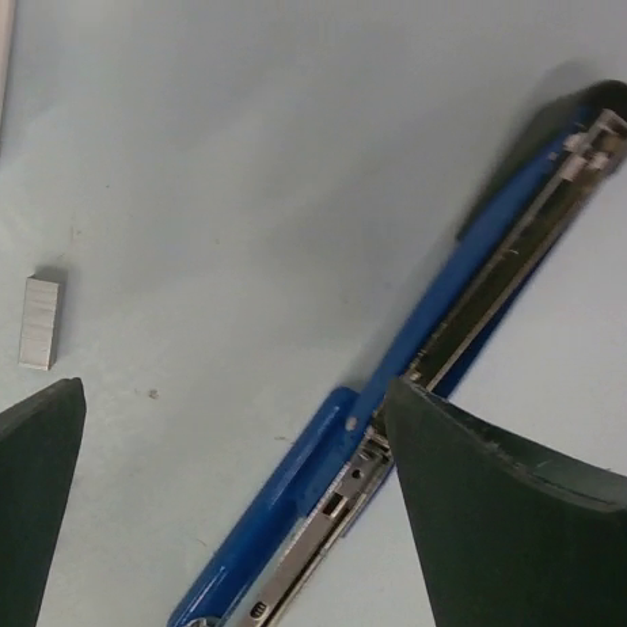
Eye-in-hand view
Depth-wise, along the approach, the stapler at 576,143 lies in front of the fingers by 7.5 cm.
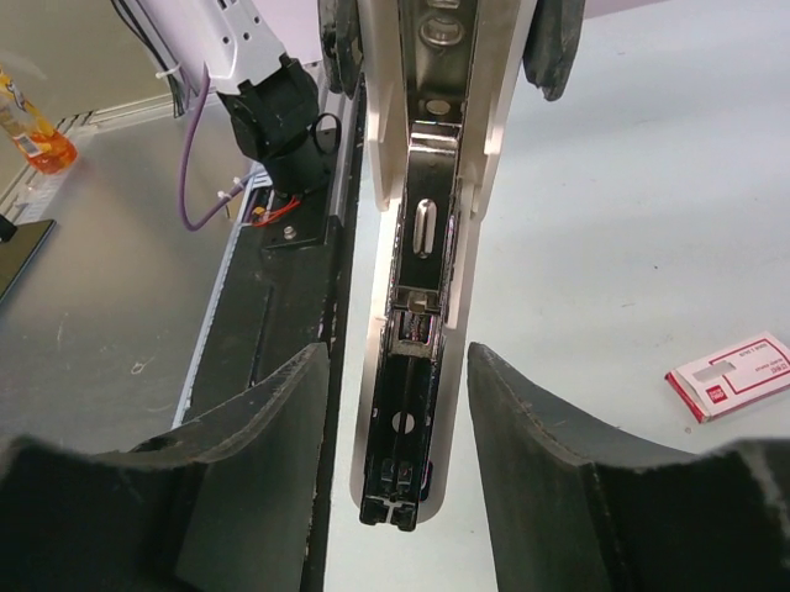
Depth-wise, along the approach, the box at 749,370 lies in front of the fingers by 8.0 cm.
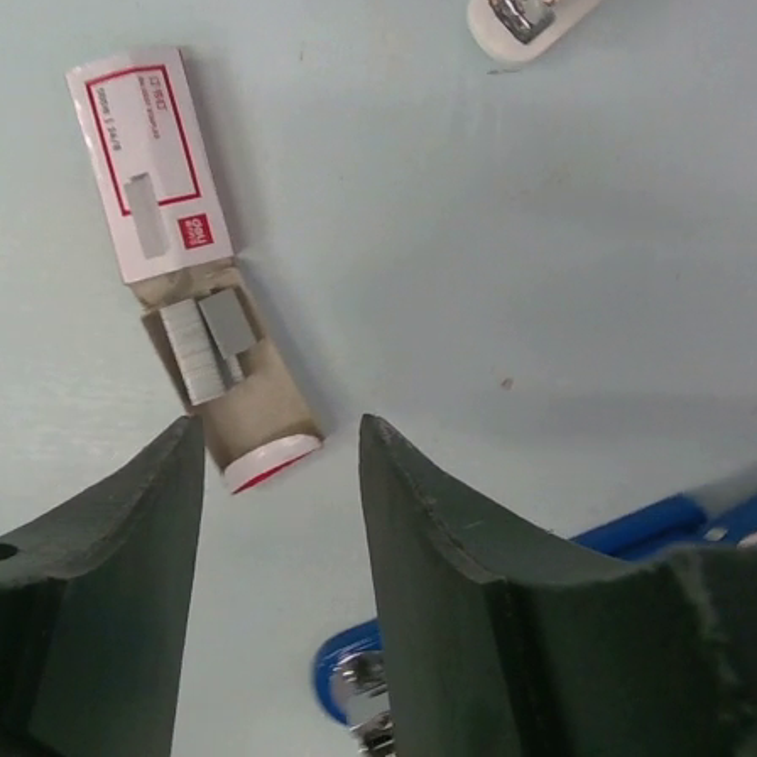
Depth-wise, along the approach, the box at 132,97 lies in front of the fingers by 11.4 cm.
